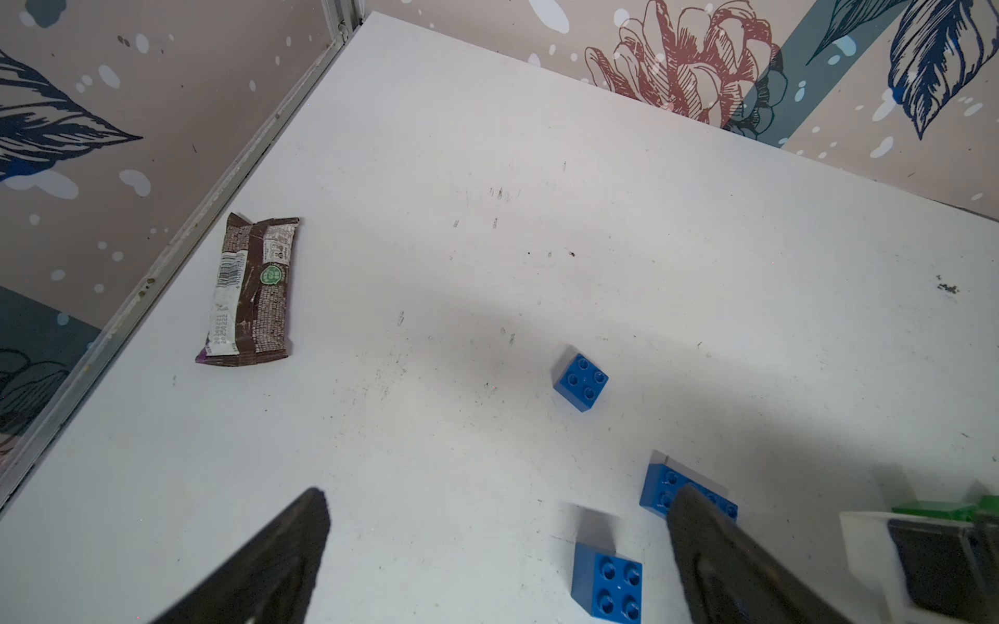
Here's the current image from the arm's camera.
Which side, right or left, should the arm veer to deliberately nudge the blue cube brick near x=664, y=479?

right

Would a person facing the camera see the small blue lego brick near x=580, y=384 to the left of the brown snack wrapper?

yes

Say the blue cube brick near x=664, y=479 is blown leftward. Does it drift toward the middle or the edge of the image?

the middle

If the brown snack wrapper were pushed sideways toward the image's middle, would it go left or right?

right

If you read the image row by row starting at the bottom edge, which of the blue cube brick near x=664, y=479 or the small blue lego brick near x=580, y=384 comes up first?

the blue cube brick

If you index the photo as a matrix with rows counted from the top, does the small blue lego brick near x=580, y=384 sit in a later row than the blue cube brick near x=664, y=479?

no

